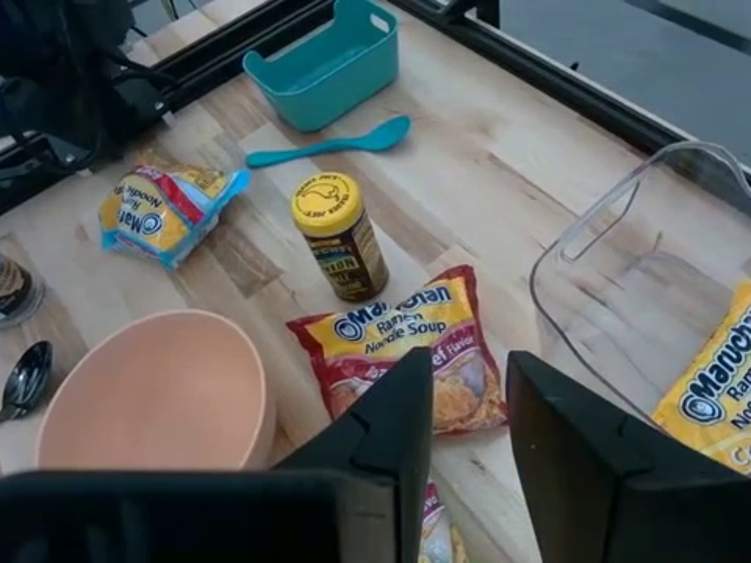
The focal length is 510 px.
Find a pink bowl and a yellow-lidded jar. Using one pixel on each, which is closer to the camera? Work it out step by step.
Pink bowl: pixel (161, 405), depth ~ 37.5 cm
Yellow-lidded jar: pixel (327, 208), depth ~ 33.7 cm
Comparison: 33.7 < 37.5
Closer to the camera: yellow-lidded jar
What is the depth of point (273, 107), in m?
0.570
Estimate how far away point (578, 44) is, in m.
1.891
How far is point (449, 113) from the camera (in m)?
0.527
